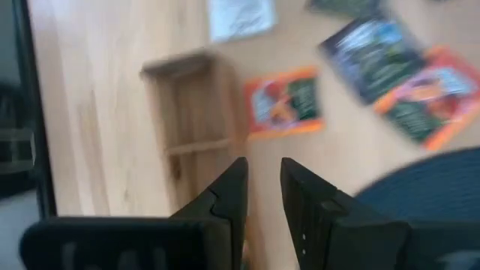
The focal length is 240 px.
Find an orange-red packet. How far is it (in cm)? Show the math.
Location: (283, 111)
Edges: (246, 106), (316, 99)
Size in pixels = sqrt((316 - 246)**2 + (106 - 99)**2) = 70 px
True size ~ 7.2 cm
Distance = focal length * true size / size in pixels = 240 * 7.2 / 70 = 24.7 cm
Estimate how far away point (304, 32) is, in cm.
24.3
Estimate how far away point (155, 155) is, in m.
0.296
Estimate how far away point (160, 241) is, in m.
0.035
